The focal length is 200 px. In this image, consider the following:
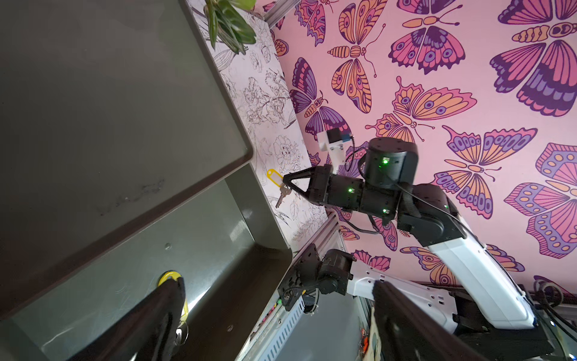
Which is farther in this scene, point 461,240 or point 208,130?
point 461,240

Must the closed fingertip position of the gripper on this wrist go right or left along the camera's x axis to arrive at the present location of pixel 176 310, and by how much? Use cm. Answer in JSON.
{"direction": "left", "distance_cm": 4.6}

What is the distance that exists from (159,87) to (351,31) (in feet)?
2.09

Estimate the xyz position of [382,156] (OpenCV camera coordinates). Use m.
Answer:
(0.149, -0.028, 0.291)

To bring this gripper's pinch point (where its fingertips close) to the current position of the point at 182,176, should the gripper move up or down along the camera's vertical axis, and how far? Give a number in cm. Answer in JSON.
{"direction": "up", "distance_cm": 5.1}

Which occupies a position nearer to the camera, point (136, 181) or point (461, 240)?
point (136, 181)

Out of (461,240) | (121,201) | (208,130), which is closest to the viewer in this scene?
(121,201)

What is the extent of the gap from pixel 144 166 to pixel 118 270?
0.292ft

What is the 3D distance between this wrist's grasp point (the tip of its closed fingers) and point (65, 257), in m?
0.11

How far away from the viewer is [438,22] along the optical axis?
49.2cm

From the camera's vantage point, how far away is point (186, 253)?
0.21 metres

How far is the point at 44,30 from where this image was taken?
114 millimetres

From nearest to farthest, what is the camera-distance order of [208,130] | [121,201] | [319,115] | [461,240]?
[121,201], [208,130], [461,240], [319,115]

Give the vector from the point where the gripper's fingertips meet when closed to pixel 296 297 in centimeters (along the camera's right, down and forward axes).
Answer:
(4.3, 23.9, 42.2)

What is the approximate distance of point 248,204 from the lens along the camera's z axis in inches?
10.10

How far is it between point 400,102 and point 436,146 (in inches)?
5.90

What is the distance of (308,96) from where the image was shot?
2.398ft

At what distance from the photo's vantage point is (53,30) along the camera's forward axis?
0.12 meters

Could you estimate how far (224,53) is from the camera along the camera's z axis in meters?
0.52

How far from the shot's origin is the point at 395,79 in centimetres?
57.2

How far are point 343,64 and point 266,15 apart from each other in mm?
325

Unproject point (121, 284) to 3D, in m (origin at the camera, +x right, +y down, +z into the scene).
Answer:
(-0.128, 0.082, 0.164)

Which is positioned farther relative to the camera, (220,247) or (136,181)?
(220,247)

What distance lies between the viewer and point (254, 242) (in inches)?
11.10

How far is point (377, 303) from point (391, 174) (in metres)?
0.24

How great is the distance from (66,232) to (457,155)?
0.73m

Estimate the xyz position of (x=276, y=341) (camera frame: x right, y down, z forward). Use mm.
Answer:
(-7, 344, 451)
